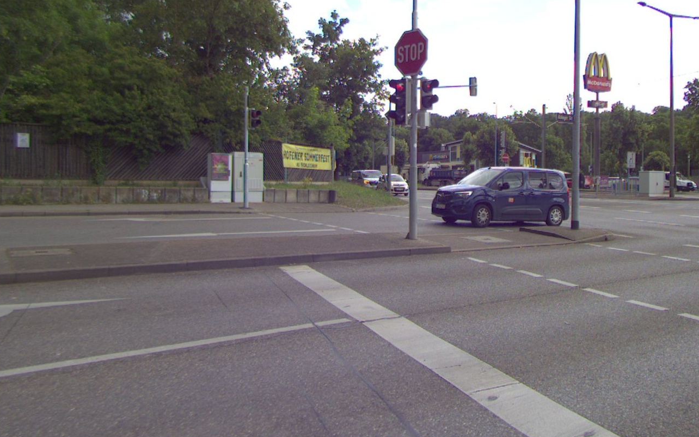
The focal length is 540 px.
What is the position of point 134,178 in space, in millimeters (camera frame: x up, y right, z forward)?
(1363, -7476, 19253)

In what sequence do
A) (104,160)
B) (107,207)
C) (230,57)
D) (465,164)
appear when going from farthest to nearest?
(465,164) > (230,57) > (104,160) > (107,207)

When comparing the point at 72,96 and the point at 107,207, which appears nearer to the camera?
the point at 107,207

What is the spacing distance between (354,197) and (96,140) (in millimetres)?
9438

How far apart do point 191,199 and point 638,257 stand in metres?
14.2

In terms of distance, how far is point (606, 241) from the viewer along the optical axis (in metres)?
12.0

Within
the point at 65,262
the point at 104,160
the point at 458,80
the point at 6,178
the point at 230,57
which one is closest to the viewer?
the point at 65,262

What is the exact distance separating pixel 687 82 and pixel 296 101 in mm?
57298

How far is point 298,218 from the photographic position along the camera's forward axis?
1537 cm

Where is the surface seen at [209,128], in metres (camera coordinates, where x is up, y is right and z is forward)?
(3.27, -5.23, 20.40)

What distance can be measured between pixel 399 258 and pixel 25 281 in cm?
542

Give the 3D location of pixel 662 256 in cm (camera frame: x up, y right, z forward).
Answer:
(-70, 603, 996)

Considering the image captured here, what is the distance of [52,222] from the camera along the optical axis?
12.9 m

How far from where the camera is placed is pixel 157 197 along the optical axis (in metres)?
18.5

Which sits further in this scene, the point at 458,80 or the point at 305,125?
the point at 458,80

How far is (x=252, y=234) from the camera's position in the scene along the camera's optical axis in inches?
452

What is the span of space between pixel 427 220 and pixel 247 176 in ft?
25.9

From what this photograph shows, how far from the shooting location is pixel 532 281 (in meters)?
7.50

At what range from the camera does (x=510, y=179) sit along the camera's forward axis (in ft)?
50.6

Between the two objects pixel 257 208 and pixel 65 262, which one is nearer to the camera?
pixel 65 262

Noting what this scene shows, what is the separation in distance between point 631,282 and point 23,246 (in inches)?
348

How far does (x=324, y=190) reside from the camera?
72.6ft

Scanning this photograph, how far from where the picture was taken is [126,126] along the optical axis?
59.7 feet
